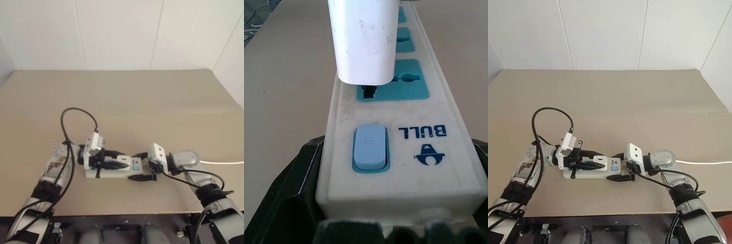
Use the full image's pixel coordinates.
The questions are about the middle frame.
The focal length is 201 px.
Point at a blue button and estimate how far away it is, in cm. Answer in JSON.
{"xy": [370, 148], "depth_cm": 6.8}
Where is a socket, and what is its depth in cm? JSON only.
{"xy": [405, 86], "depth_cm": 9.2}
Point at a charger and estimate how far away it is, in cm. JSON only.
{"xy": [361, 40], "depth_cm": 6.7}
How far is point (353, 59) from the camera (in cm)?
7.2
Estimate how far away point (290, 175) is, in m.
0.064
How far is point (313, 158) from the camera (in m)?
0.071
